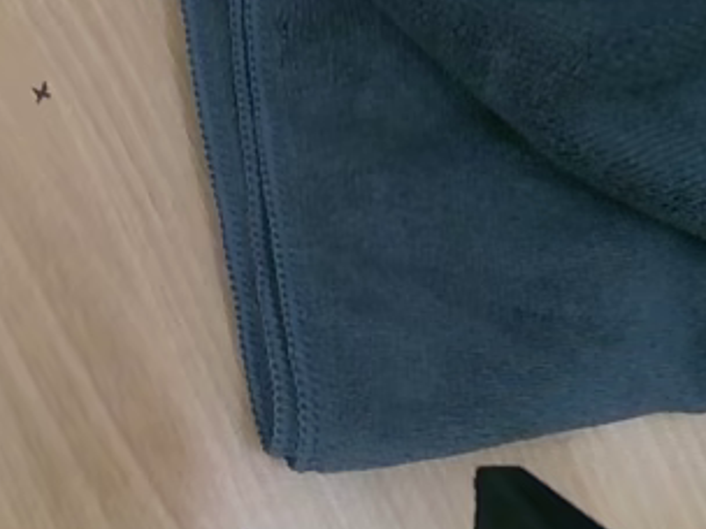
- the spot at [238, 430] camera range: 0.22 metres
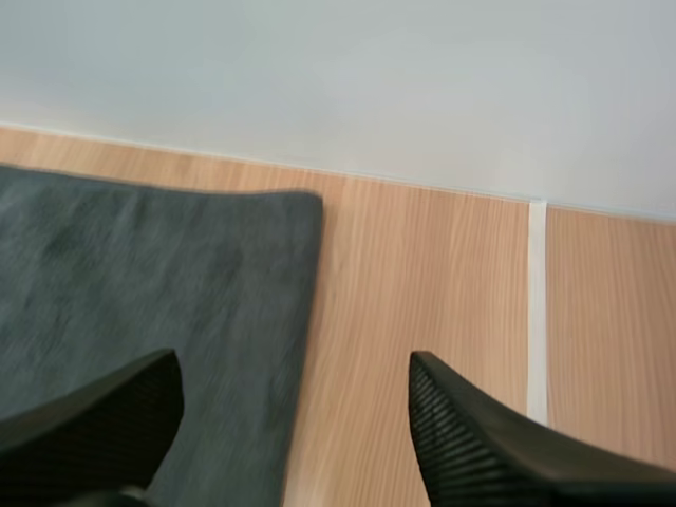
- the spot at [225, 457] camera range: 0.25 metres
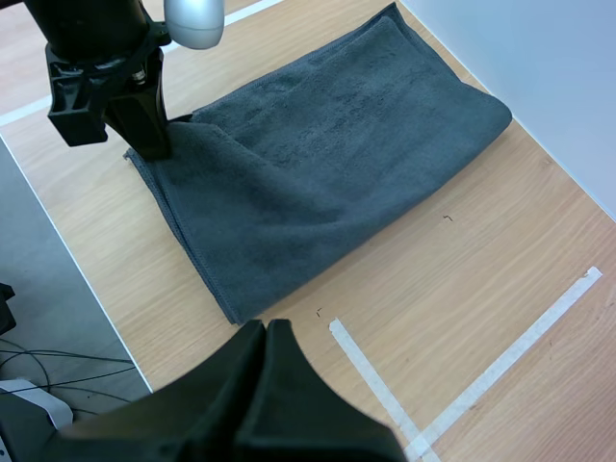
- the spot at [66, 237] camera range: 0.31 metres
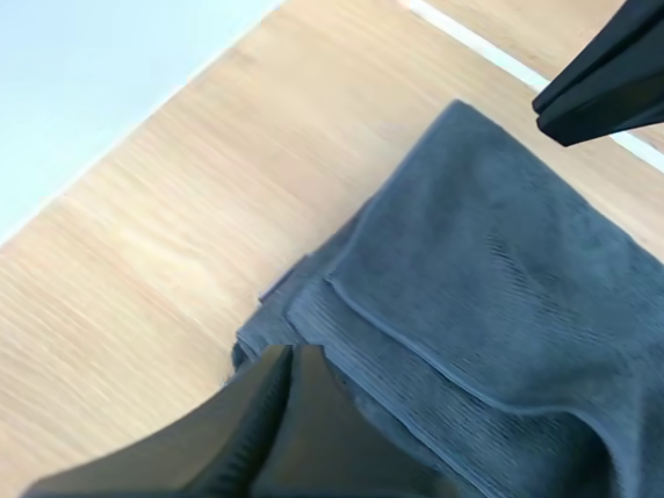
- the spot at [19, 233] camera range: 0.23 metres
